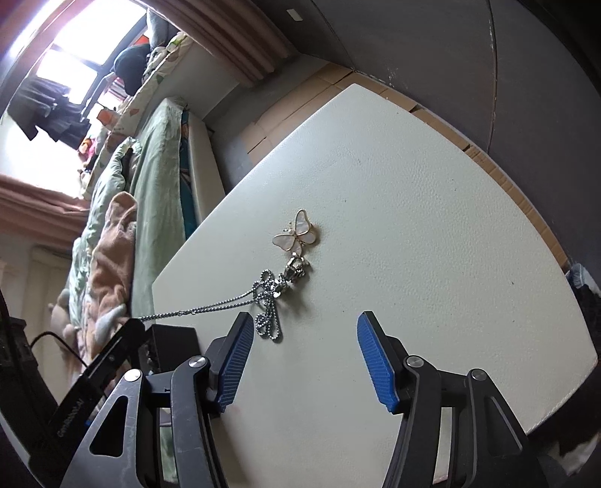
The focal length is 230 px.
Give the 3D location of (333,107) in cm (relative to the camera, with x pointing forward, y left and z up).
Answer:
(22.0, -3.3, 17.2)

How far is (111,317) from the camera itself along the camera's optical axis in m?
0.35

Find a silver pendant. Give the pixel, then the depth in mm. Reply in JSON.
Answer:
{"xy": [295, 270], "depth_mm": 197}

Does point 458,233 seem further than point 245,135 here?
No

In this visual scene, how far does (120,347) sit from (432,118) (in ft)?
3.01

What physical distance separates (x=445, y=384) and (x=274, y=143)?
1089 mm

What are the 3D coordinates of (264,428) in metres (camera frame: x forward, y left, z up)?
(0.175, 0.037, -0.161)

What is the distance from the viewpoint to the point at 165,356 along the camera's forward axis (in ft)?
0.65

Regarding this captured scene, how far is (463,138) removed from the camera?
0.53 m

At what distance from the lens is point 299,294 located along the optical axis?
0.19 m

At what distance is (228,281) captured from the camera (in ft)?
0.79

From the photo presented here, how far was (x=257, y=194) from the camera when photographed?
0.25m

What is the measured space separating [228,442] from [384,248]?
0.26m

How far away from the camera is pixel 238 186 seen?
0.898ft

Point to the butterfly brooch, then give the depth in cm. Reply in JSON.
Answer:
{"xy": [296, 233], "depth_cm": 20.1}

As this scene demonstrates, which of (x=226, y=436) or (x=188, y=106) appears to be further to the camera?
(x=188, y=106)

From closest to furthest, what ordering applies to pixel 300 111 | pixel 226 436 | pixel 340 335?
1. pixel 340 335
2. pixel 226 436
3. pixel 300 111

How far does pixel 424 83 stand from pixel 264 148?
75.6cm

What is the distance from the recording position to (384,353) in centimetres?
8.2
